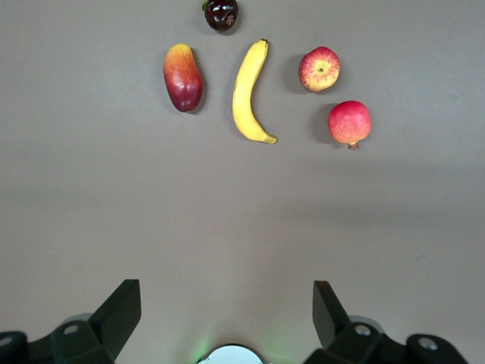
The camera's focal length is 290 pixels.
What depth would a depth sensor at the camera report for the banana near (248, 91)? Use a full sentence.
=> From the lens, the banana near (248, 91) is about 54.4 cm away.
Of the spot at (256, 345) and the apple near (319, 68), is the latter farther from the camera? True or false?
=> false
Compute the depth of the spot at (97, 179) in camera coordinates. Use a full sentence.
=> Relative to the camera, the spot at (97, 179) sits at a depth of 63.6 cm.
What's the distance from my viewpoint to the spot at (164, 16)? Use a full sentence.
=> Looking through the camera, the spot at (164, 16) is about 55.7 cm away.
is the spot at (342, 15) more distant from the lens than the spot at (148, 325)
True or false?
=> false
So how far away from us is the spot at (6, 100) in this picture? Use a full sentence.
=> Along the camera's viewing axis, the spot at (6, 100) is 60.9 cm out.
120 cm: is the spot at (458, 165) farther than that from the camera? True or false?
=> false
